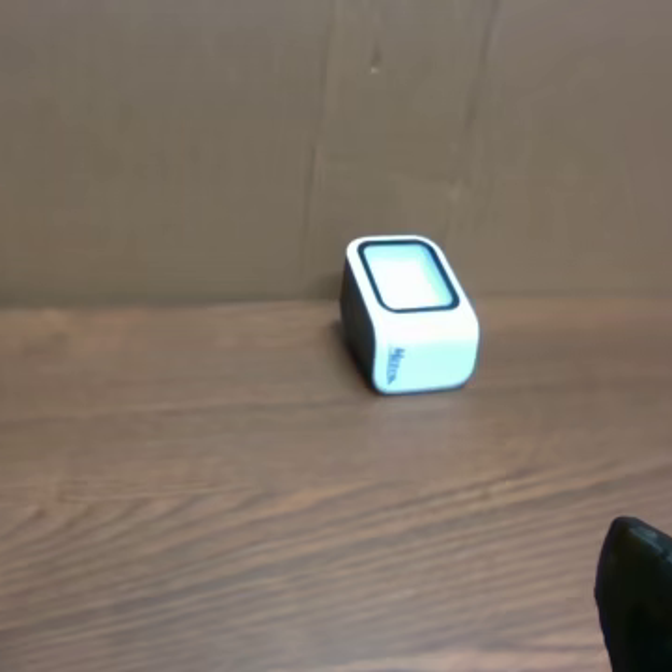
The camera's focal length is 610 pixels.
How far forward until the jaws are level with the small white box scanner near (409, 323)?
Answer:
0.362 metres
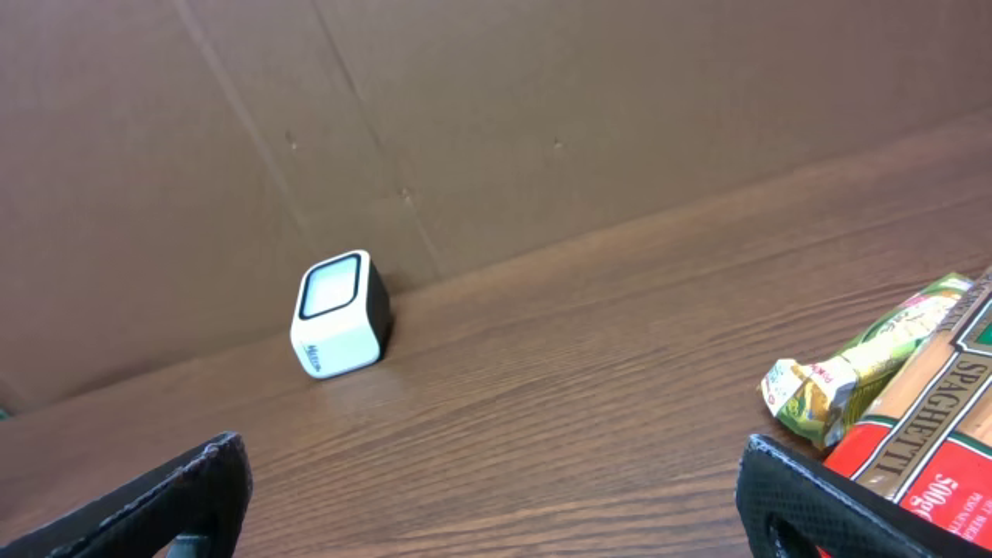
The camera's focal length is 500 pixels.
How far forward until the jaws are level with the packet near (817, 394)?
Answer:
0.132 metres
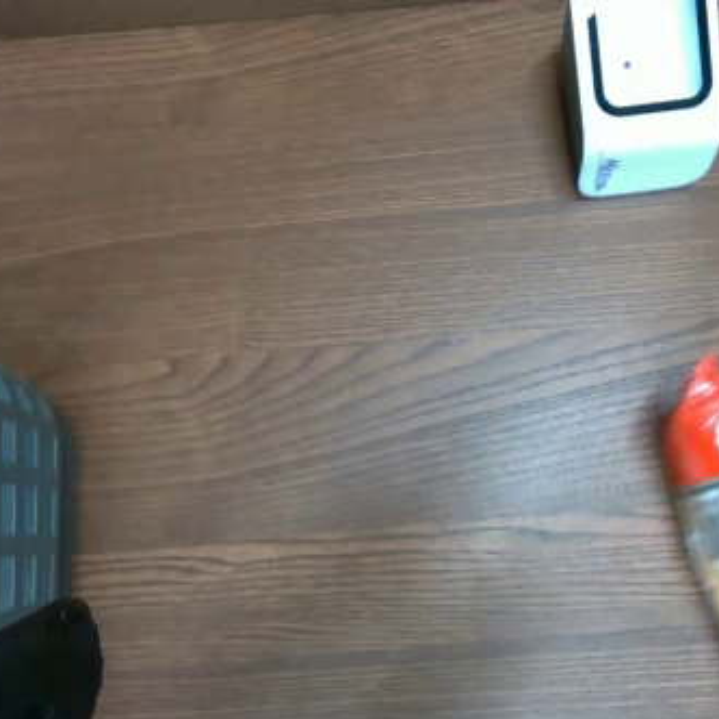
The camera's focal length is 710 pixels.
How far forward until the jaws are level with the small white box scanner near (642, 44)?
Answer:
0.405 metres
